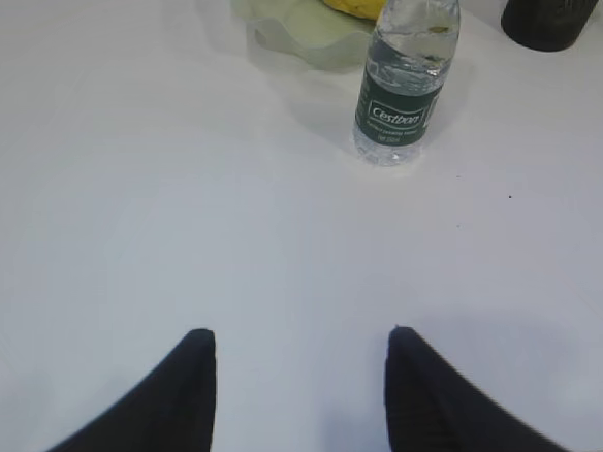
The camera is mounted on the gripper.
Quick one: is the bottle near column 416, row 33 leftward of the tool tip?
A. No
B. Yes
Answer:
A
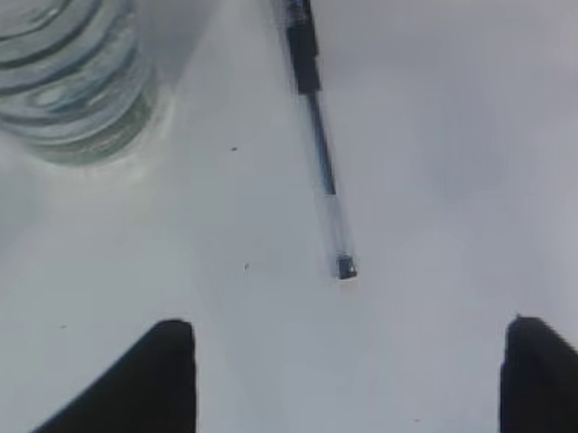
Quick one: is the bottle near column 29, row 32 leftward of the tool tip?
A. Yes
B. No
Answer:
A
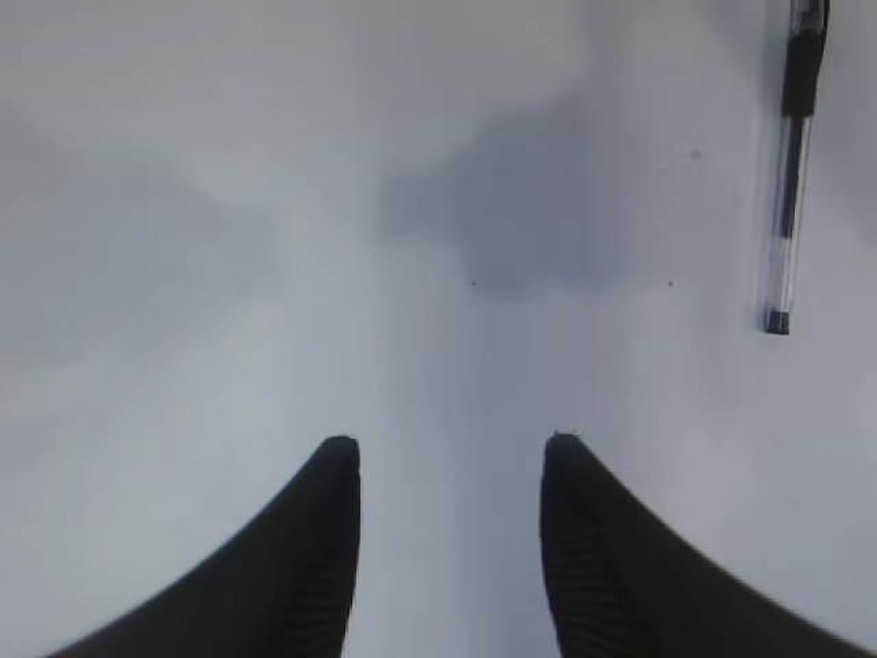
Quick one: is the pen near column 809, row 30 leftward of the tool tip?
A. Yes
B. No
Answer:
B
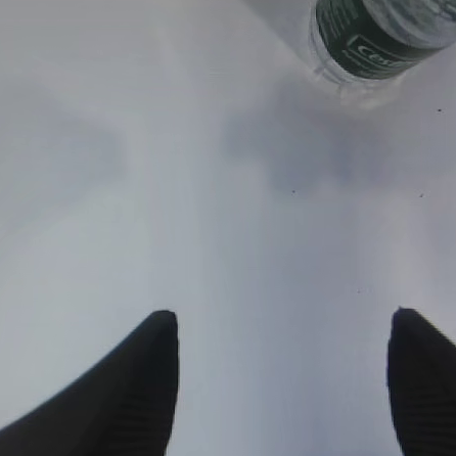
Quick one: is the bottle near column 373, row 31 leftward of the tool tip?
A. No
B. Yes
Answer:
A
